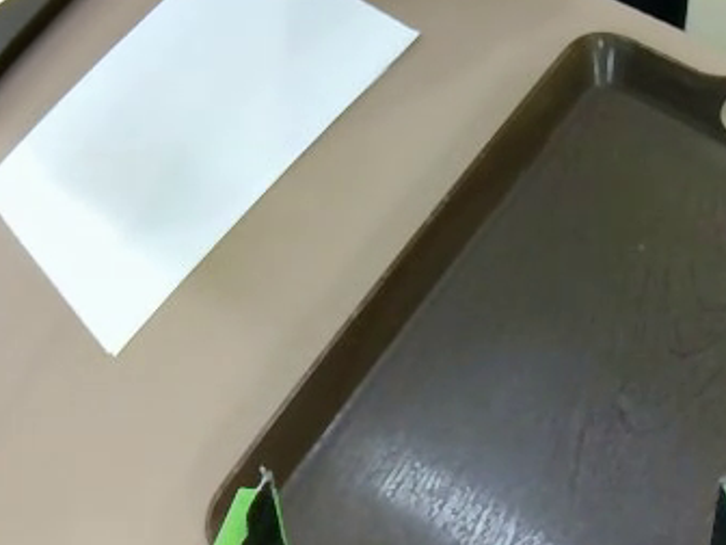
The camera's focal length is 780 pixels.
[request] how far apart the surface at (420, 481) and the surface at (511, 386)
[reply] 7 centimetres
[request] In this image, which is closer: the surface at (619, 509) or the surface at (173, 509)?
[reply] The surface at (619, 509)
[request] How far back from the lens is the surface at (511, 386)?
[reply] 41 centimetres
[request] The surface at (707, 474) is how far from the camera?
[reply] 36 centimetres
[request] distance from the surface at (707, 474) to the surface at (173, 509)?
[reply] 30 centimetres
